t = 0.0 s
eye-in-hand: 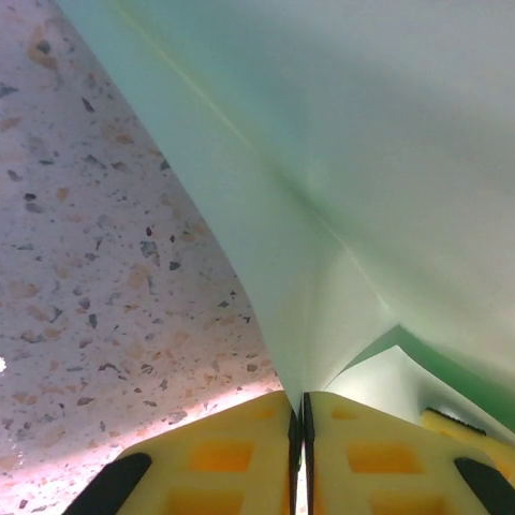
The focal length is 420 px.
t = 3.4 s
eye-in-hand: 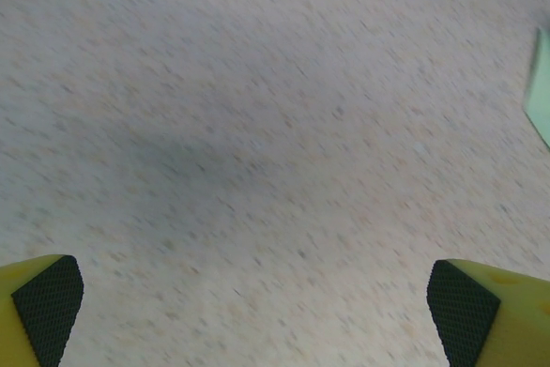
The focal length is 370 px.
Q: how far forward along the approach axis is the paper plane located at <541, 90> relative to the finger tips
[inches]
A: To be level with the paper plane located at <541, 90>, the gripper must still advance 9.1 inches.
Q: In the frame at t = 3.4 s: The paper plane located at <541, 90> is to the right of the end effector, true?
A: Yes
